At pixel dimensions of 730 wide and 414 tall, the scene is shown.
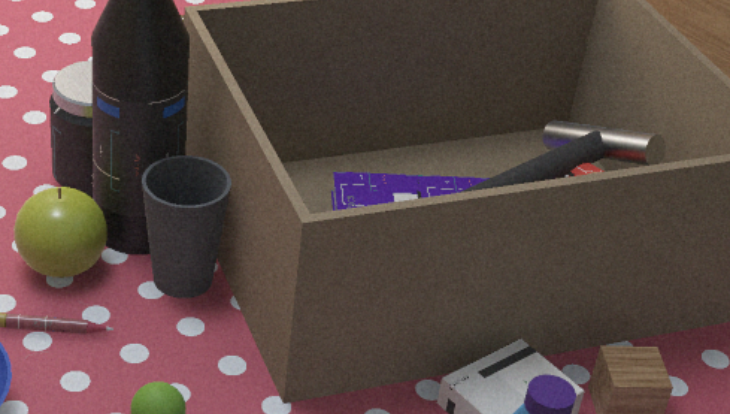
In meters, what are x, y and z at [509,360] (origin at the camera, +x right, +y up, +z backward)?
(0.109, -0.116, -1.029)

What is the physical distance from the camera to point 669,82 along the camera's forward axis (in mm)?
1181

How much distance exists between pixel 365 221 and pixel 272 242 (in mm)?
85

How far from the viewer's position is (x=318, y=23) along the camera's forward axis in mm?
1169

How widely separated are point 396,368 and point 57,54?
0.55 m

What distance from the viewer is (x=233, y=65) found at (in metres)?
1.16

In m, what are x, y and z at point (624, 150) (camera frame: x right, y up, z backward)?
(0.215, 0.047, -1.150)

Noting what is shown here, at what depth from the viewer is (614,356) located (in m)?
1.02

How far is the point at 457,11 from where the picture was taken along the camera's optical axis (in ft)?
3.99

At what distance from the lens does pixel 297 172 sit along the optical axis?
4.059 feet

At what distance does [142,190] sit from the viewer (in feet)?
3.55

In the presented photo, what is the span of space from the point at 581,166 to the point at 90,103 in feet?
1.35

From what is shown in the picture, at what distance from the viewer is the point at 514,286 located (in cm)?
101.7

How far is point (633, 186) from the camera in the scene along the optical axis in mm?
998

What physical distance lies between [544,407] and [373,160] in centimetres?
46.5

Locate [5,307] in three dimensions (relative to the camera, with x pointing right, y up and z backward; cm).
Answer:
(-28.4, -7.9, -105.2)
